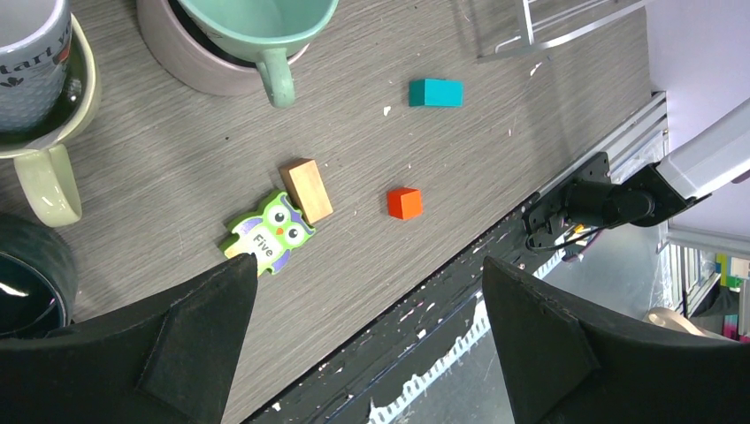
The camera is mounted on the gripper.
**Question:** If the teal block located at 433,93 tows the green owl block located at 271,230 behind it, which way is the pair heading in the image, left or right?
**Answer:** right

**Question:** If a spotlight sweeping sideways lit the teal block located at 433,93 first and then the green owl block located at 271,230, which way was it moving, left or right?
**Answer:** left

**Question:** If your eyes travel up the frame, which of the brown block located at 301,176 or the teal block located at 433,93 is the final one they meet?
**Answer:** the teal block

**Question:** Taking the top-left corner as the origin, which would have the minimum y pixel coordinate, the teal block located at 433,93 or the green owl block located at 271,230?
**Answer:** the teal block

